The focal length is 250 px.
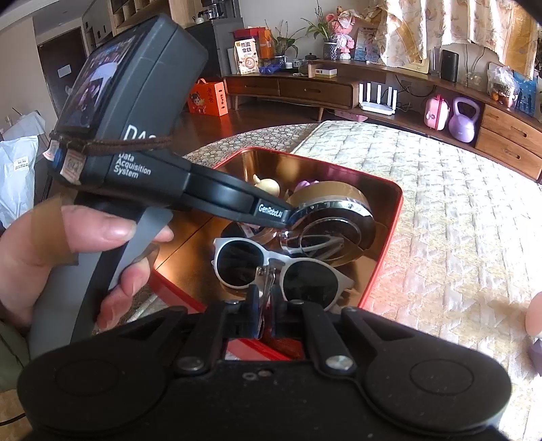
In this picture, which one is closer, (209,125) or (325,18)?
(325,18)

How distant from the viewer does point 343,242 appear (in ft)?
0.63

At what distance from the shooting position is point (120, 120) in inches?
2.77

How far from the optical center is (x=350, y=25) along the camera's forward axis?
1249 millimetres

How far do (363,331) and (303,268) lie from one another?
12.4 cm

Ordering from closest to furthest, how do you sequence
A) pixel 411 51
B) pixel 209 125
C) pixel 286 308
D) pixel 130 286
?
pixel 286 308 → pixel 130 286 → pixel 411 51 → pixel 209 125

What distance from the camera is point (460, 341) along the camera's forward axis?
0.492 feet

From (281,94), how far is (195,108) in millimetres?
923

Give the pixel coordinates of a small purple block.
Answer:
[535,353]

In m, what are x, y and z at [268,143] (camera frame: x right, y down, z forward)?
(0.005, -0.159, 0.438)

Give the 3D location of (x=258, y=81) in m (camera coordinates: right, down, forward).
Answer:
(-0.061, -1.181, 1.743)

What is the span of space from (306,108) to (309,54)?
0.47 m

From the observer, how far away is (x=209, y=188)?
4.42 inches

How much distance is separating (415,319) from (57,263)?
0.809 ft

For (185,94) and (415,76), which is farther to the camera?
(415,76)

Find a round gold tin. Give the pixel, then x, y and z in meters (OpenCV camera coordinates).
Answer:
[332,210], at (0.045, -0.014, 0.168)

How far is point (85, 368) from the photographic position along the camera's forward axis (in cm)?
4.4

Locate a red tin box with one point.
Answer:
[373,251]

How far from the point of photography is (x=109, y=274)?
0.12 m

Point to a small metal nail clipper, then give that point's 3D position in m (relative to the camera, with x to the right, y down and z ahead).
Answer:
(265, 281), at (0.000, 0.026, 0.131)

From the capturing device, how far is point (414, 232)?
0.24 m
